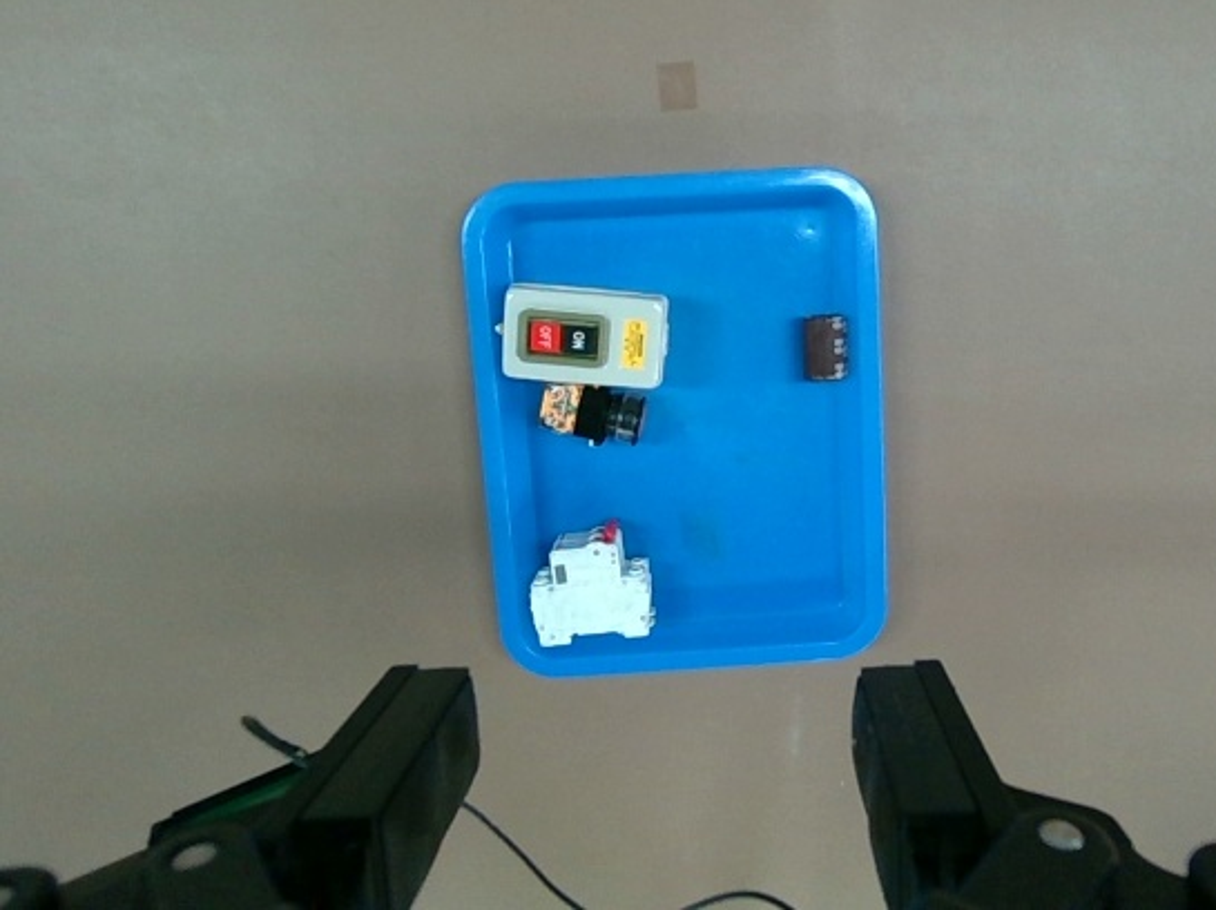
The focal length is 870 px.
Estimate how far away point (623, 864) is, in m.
0.651
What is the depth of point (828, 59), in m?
0.560
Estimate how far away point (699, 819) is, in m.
0.647
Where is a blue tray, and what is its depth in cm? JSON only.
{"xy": [746, 491], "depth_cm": 60.5}
